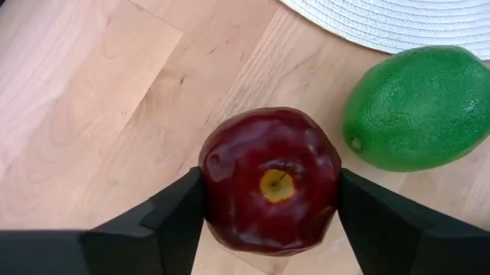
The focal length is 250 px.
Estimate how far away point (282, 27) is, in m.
0.176
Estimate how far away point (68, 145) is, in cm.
16.0
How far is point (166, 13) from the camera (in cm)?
17.0
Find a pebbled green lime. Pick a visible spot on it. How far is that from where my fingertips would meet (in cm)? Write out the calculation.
Where the fingertips would meet: pixel (269, 183), depth: about 11.0 cm
Pebbled green lime: pixel (417, 107), depth: about 11.7 cm
Ahead = object depth - fingertip depth = 11.7 - 11.0 = 0.7 cm
Right of the fingertips: about 7.1 cm
Down from the fingertips: about -3.5 cm
Distance = sqrt(ahead^2 + right^2 + down^2) = sqrt(0.7^2 + 7.1^2 + (-3.5)^2) = 7.9 cm
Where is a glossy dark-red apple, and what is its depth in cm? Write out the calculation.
Position in the image: (269, 178)
Edges: (269, 108), (269, 254)
Size in the image = 254 - 108 = 146 px
Actual size: about 5.6 cm
Distance from the camera = focal length * actual size / size in the image = 250 * 5.6 / 146 = 9.6 cm
